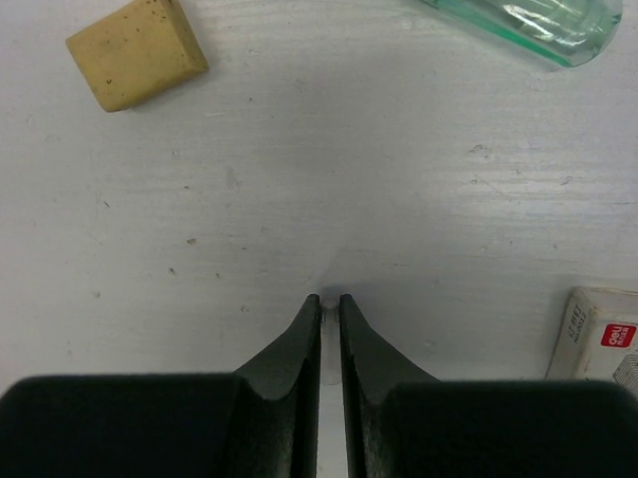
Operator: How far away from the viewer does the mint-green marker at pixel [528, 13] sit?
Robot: Roughly 10.3 cm
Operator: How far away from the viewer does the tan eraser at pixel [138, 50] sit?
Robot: Roughly 11.8 cm
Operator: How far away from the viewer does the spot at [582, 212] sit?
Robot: Roughly 12.6 cm
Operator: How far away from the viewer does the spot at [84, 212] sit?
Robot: Roughly 15.4 cm
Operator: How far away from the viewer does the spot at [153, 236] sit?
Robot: Roughly 15.3 cm
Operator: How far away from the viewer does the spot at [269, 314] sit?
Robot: Roughly 15.8 cm
